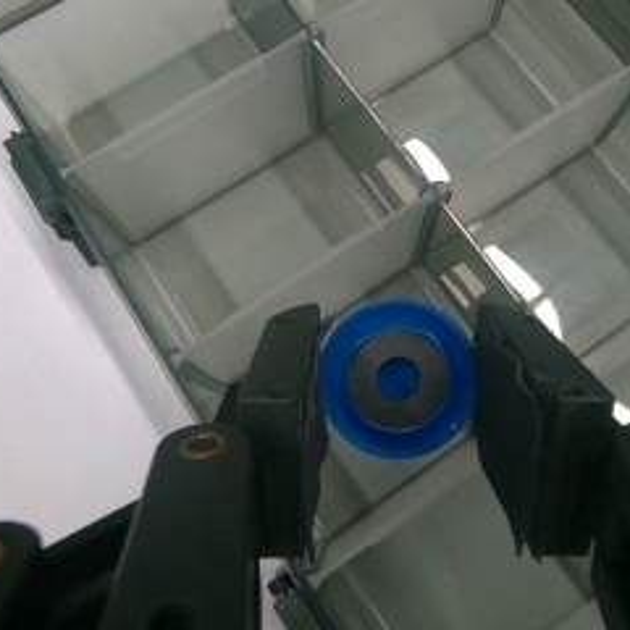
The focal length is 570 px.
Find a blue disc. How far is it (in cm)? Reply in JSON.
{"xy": [389, 318], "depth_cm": 9.1}
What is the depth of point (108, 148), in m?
0.121
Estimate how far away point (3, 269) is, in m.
0.159
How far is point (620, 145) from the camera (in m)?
0.164
